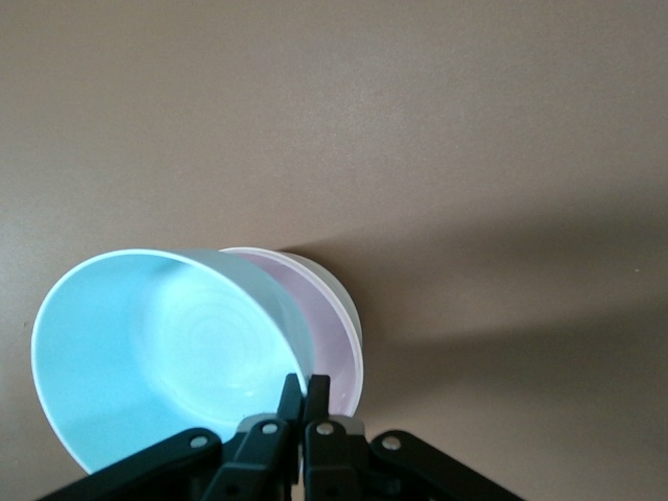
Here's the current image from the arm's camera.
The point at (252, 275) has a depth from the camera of 6.1 inches.
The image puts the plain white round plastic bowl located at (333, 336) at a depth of 9.3 inches.
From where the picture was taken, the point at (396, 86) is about 8.4 inches away.
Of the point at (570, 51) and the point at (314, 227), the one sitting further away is the point at (314, 227).
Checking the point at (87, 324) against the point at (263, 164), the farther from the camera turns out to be the point at (263, 164).
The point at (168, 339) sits 7.5 inches from the camera.
